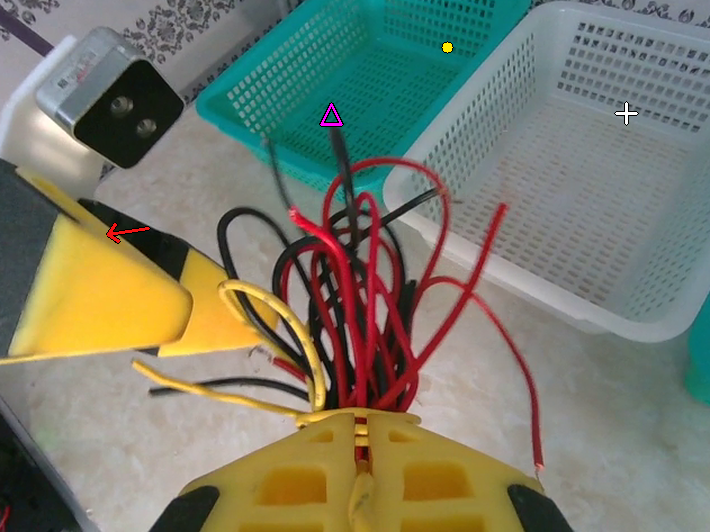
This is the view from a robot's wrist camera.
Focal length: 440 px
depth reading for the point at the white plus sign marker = 52 centimetres
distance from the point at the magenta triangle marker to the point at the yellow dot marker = 19 centimetres
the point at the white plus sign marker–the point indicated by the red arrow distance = 58 centimetres
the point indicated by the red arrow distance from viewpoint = 12 centimetres
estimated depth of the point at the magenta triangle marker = 61 centimetres
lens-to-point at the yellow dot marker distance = 62 centimetres
